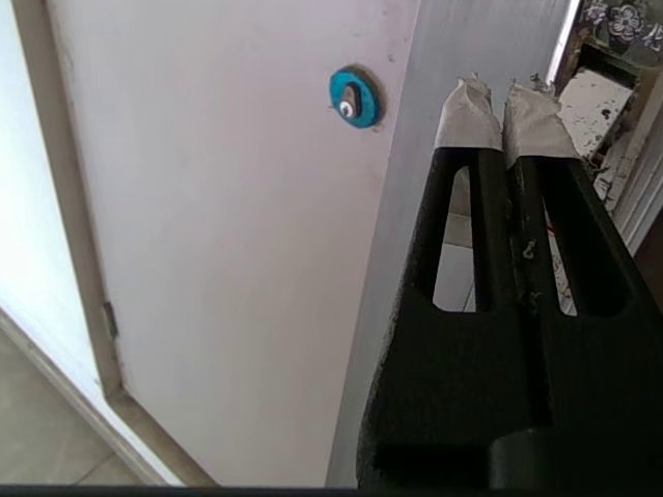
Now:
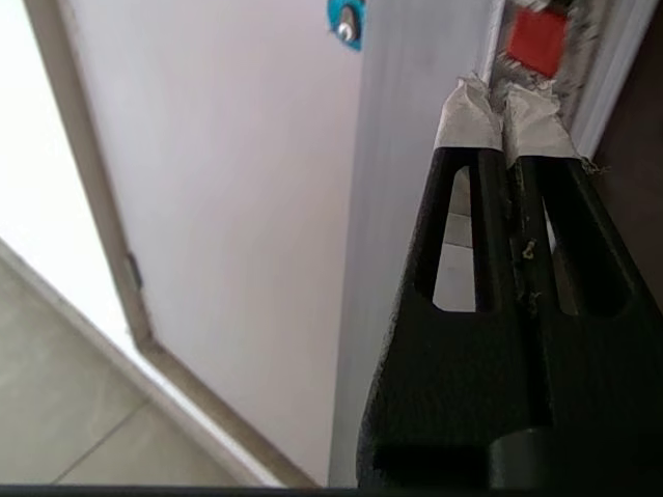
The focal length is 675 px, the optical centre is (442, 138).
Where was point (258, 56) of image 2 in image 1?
[257, 122]
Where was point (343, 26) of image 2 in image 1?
[345, 103]
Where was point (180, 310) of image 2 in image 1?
[154, 363]
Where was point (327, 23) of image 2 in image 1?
[328, 99]
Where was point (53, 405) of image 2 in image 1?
[13, 455]
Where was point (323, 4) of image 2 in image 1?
[325, 80]
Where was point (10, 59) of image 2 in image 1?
[3, 103]
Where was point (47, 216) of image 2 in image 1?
[24, 258]
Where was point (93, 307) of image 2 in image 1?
[63, 352]
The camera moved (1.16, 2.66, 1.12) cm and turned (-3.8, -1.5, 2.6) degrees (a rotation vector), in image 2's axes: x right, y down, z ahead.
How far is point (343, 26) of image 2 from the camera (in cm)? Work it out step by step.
In image 1: (345, 103)
Lens distortion: small
With the camera's turn undone = (345, 103) rotated by (3.8, 1.5, -2.6) degrees = (360, 62)
Shift in y = 62 - 26 = 36 px
Pixels from centre = 62 - 138 = -76 px
Depth = (focal length · move down - pixels from centre · move ahead) / shift = (675 · 2.66 - (-76) · 1.12) / 36 = (1795.5 - (-85.12)) / 36 = 1880.62 / 36 = 52.2 cm
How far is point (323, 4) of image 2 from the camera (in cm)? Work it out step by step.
In image 1: (325, 80)
Lens distortion: small
With the camera's turn undone = (325, 80) rotated by (3.8, 1.5, -2.6) degrees = (339, 40)
Shift in y = 40 - 4 = 36 px
Pixels from centre = 40 - 138 = -98 px
Depth = (focal length · move down - pixels from centre · move ahead) / shift = (675 · 2.66 - (-98) · 1.12) / 36 = (1795.5 - (-109.76)) / 36 = 1905.26 / 36 = 52.9 cm
